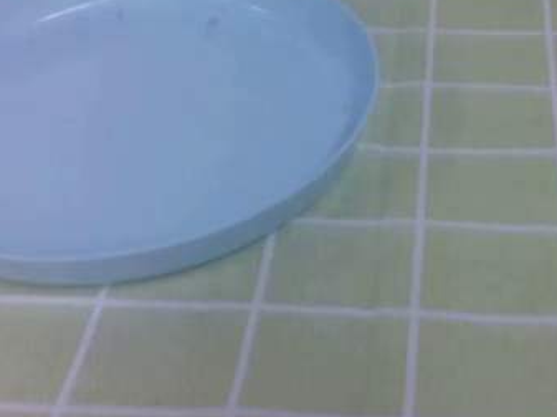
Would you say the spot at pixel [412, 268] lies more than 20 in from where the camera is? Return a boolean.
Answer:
false
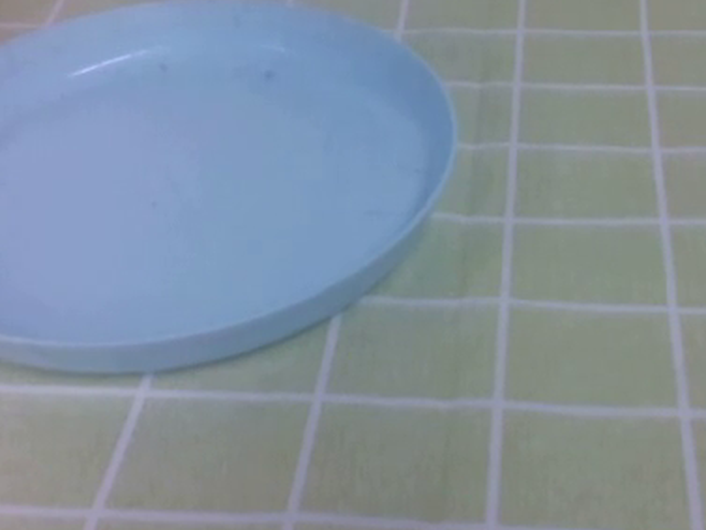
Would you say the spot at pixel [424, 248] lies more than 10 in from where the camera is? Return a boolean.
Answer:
true
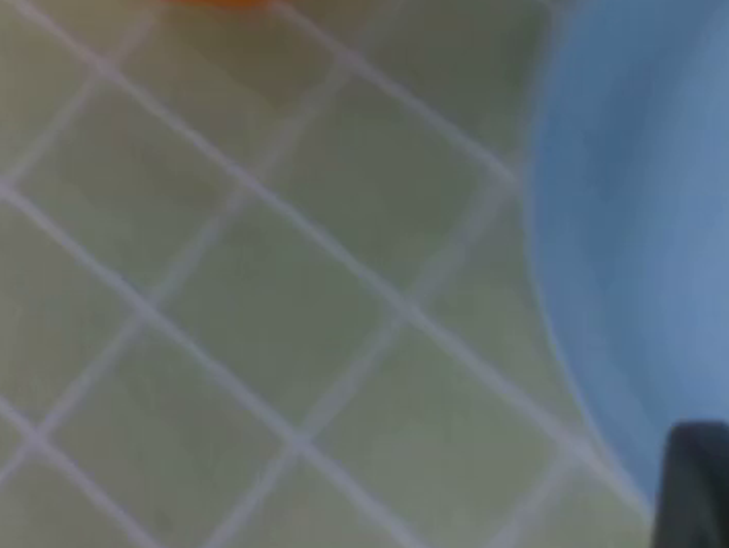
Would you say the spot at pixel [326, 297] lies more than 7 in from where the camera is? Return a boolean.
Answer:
true
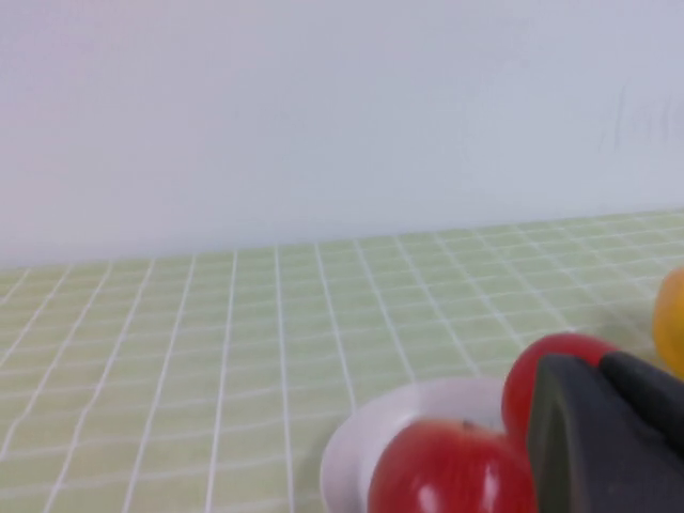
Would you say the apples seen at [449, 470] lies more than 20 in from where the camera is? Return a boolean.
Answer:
false
